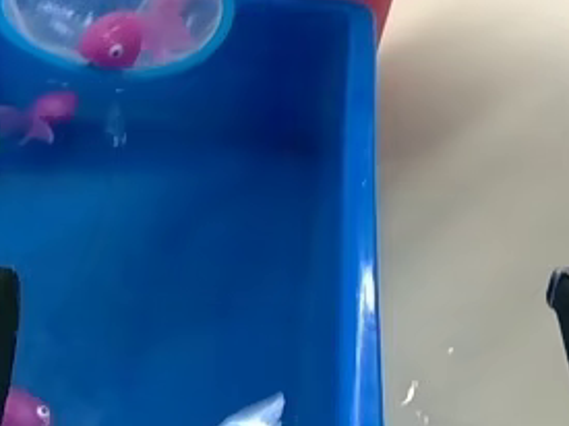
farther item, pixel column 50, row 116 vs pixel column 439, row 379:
Pixel column 50, row 116
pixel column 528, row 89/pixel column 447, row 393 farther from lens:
Pixel column 528, row 89
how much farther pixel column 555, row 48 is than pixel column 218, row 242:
18 cm
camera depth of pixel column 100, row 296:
28 cm
